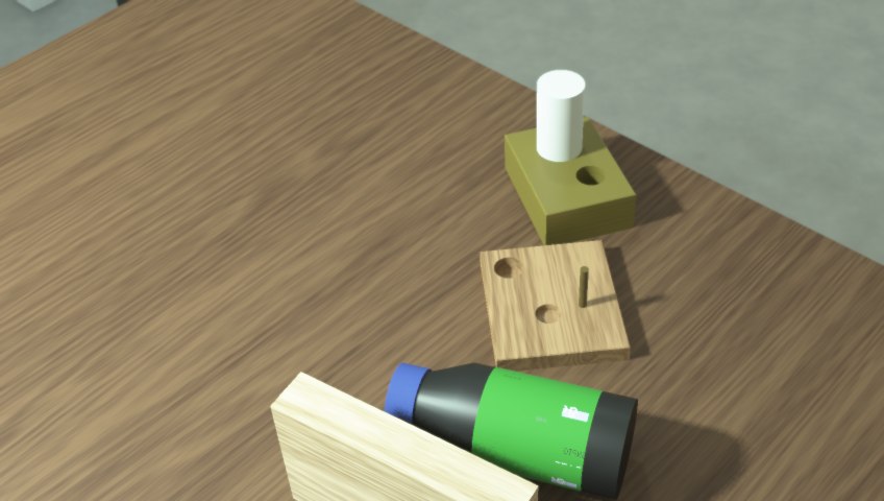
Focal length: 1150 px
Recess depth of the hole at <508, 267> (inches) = 0.3
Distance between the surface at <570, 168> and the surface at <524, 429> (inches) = 7.4
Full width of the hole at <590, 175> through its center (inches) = 0.6
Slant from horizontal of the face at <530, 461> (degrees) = 78
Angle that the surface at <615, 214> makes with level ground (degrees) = 90
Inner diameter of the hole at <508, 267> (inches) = 0.6
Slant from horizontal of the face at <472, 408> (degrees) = 31
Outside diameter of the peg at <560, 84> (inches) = 1.0
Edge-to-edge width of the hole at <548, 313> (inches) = 0.5
